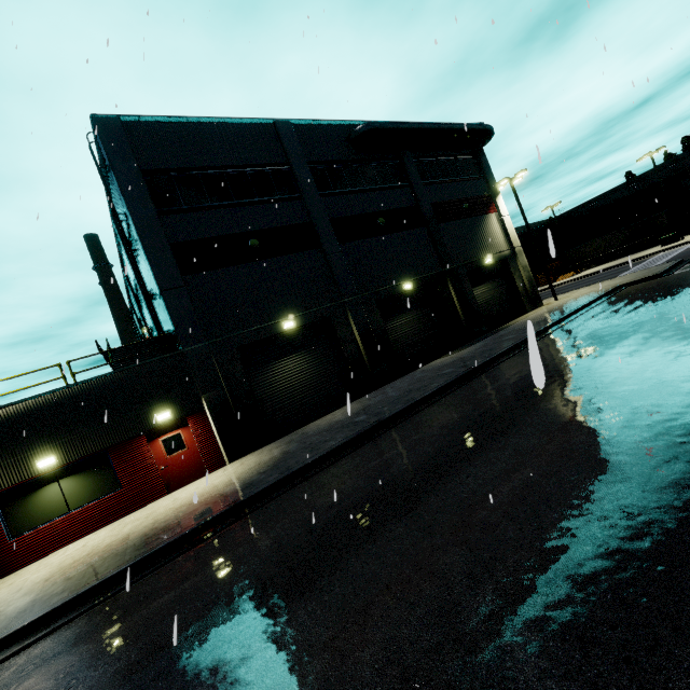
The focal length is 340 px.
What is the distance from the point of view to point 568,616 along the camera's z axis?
3.19 meters

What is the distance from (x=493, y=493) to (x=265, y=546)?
434 cm

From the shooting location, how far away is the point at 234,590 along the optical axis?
562 cm

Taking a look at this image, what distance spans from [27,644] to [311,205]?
1770cm

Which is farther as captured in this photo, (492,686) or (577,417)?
(577,417)

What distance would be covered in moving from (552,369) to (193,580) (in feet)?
35.6

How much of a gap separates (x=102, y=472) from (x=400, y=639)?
41.0 ft

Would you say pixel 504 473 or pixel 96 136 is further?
pixel 96 136

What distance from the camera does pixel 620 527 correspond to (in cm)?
393

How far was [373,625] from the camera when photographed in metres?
3.91

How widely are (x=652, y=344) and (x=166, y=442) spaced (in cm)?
1616

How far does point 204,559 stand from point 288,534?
195 centimetres

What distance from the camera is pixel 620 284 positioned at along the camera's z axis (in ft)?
71.3

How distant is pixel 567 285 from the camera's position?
131 ft

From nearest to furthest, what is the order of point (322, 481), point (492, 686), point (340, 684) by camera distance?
point (492, 686)
point (340, 684)
point (322, 481)

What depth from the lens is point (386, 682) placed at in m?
3.22

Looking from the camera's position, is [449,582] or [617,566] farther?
[449,582]

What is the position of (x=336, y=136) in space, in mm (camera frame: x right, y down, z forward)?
(-467, -12037, 19906)

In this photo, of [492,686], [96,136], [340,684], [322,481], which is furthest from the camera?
[96,136]

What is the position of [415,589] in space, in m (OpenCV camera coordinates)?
(0.86, 2.97, 4.20)

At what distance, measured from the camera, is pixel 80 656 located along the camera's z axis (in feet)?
18.0

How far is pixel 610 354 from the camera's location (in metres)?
10.0

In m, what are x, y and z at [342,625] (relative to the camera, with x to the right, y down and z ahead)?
(-0.03, 3.32, 4.07)
